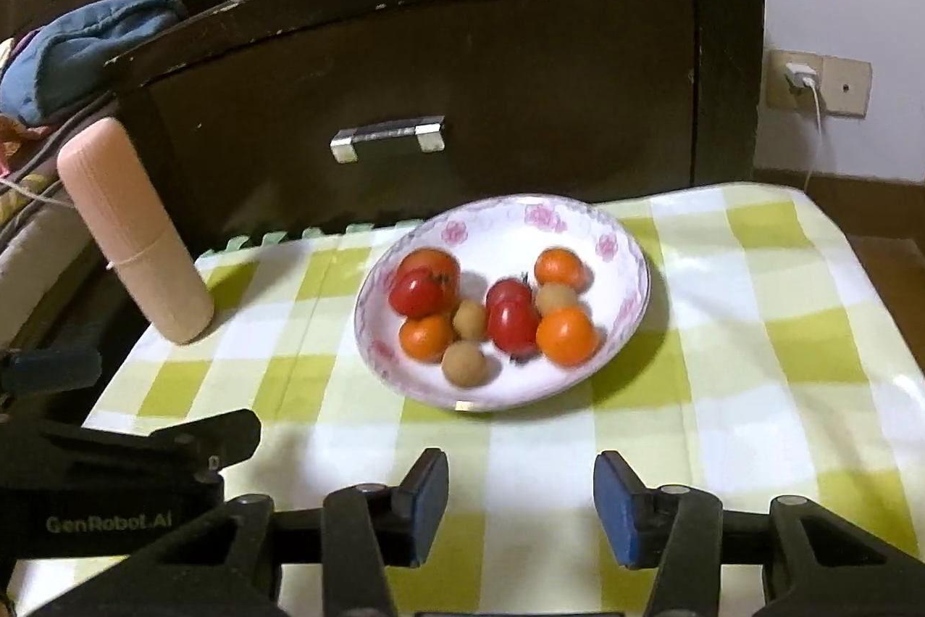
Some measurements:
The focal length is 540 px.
**Question:** Does the small red tomato at (512, 323) have a width smaller than 40 millimeters? True or false?
**Answer:** True.

**Question:** Horizontal direction for moving the green-and-white checked cloth at (766, 375) to the plate at (496, 238)? (left/right)
**Answer:** Left.

**Question:** Compared with the small red tomato at (512, 323), which side is the green-and-white checked cloth at (766, 375) on in the image, left or right?
**Answer:** Right.

**Question:** Pick the green-and-white checked cloth at (766, 375) as your reference: is the orange fruit at (568, 339) to the left or to the right in the frame?
**Answer:** Left.

